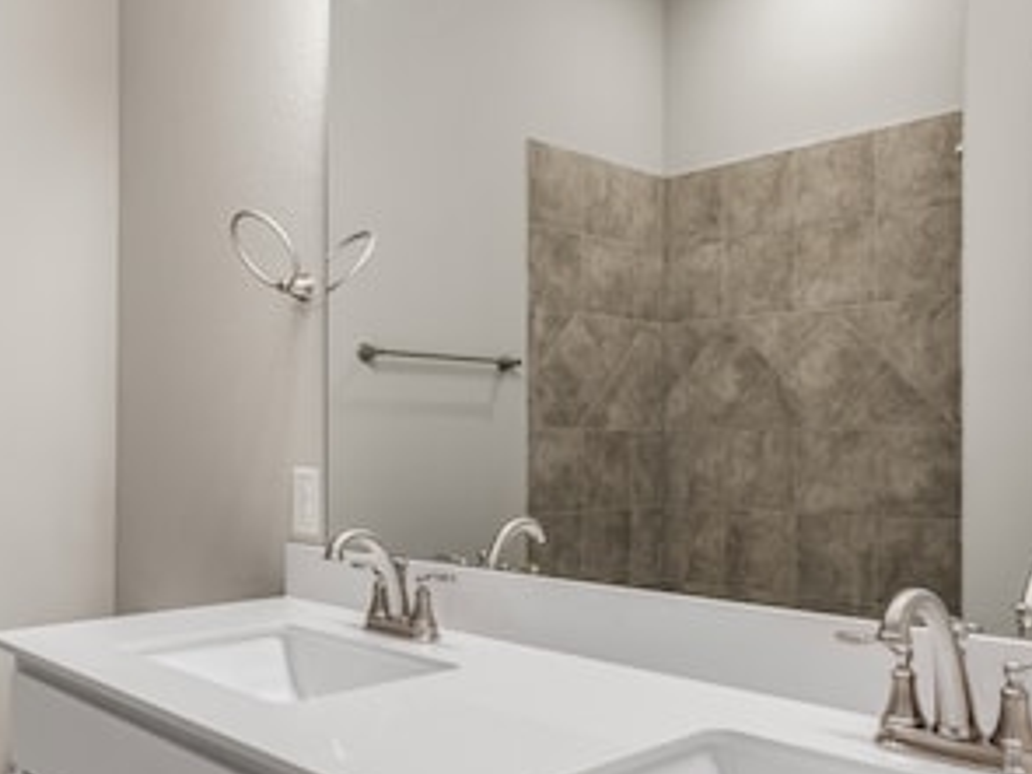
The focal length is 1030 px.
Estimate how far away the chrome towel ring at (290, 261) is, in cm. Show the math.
Edge pixels: (227, 229), (372, 255)
Physical size ≈ 26.7 cm
Size in the image = sqrt((372 - 227)^2 + (255 - 229)^2) = 147 px
Depth = focal length * physical size / size in the image = 1030 * 26.7 / 147 = 187.1 cm
